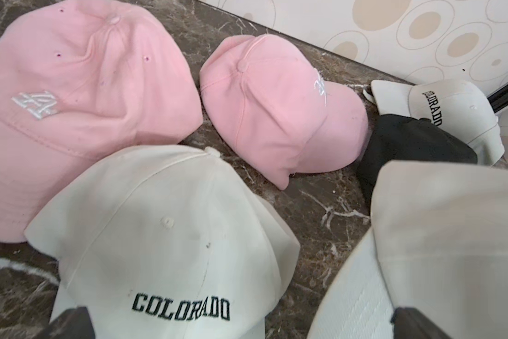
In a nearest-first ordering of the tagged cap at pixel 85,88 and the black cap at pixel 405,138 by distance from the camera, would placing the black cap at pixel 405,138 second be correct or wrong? correct
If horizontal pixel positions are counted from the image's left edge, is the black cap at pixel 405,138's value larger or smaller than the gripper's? larger
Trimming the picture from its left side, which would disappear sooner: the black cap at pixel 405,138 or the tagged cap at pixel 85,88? the tagged cap
